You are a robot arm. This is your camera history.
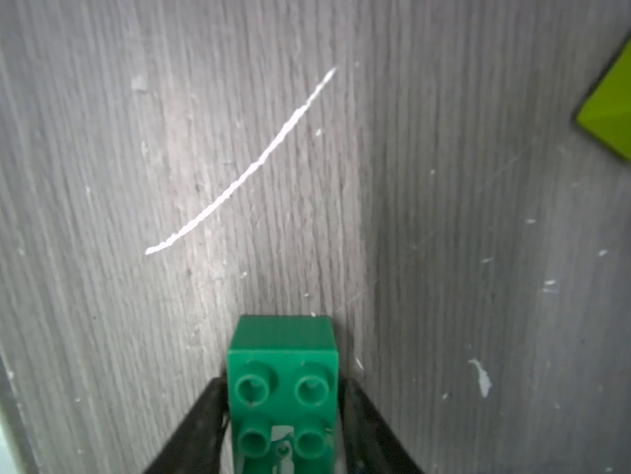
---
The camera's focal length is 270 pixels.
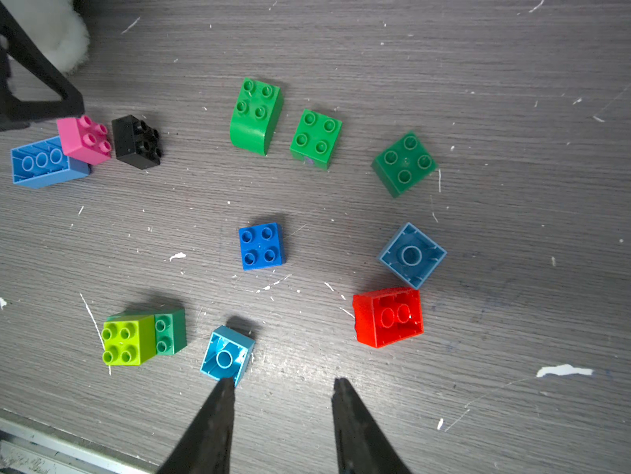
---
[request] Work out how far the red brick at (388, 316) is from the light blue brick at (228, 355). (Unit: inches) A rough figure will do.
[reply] 5 inches
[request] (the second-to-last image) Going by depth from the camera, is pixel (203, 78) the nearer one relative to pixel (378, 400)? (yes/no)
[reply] Yes
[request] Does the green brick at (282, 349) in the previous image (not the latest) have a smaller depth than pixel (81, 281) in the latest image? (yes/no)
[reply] Yes
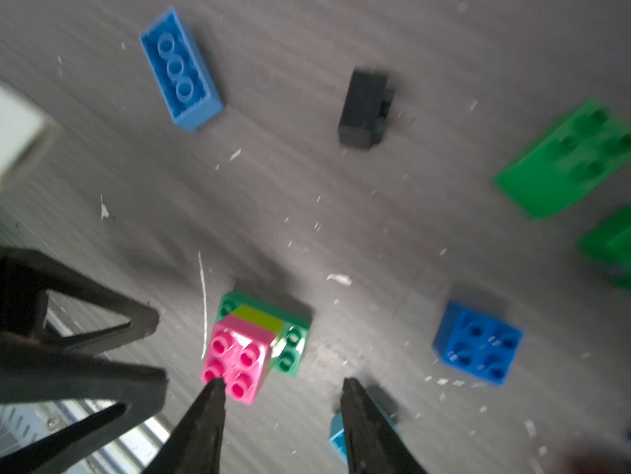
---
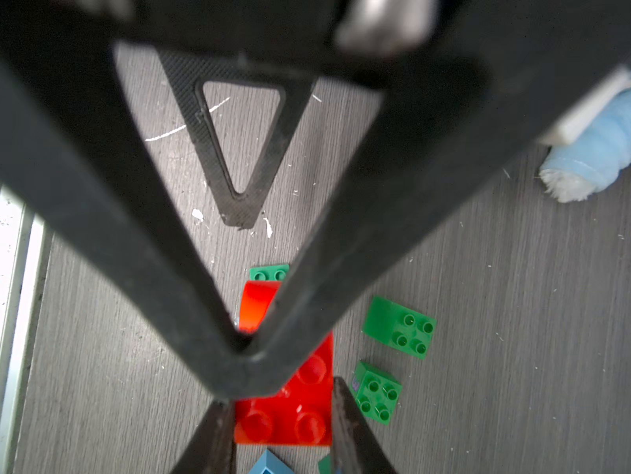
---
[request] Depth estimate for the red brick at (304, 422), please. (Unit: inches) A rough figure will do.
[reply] 3 inches
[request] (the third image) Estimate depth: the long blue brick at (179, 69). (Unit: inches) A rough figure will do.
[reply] 7 inches
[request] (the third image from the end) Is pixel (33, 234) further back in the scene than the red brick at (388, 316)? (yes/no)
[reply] Yes
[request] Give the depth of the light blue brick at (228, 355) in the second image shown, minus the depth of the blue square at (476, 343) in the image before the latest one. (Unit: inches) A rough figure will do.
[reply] 2 inches
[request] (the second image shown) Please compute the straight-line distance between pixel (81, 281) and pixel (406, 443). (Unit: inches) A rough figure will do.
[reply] 12 inches
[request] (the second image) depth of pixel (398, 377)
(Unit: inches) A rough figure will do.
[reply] 8 inches
